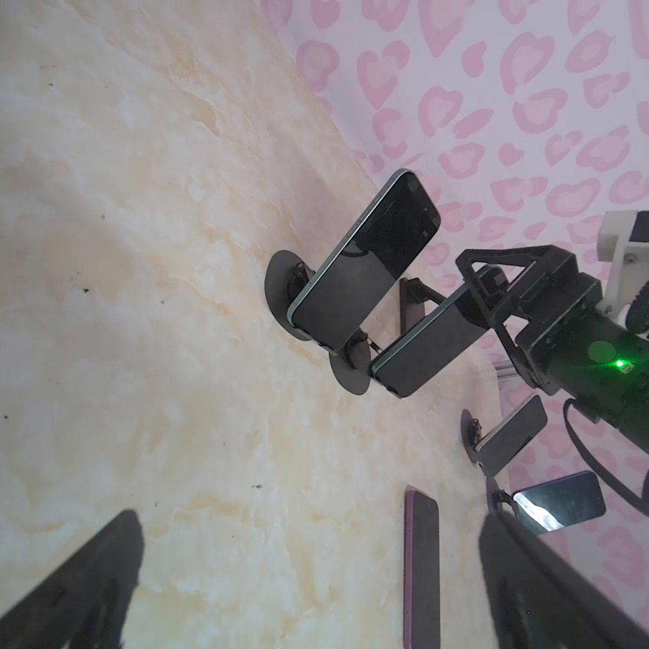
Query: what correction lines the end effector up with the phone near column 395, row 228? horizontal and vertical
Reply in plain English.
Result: Shift 2.8 inches right and 0.8 inches up.
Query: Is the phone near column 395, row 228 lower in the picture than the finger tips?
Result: No.
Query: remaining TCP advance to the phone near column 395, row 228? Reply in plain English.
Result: 9.3 inches ahead.
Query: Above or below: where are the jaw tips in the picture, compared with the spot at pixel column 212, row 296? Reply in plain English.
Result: In the picture, the jaw tips are below the spot at pixel column 212, row 296.
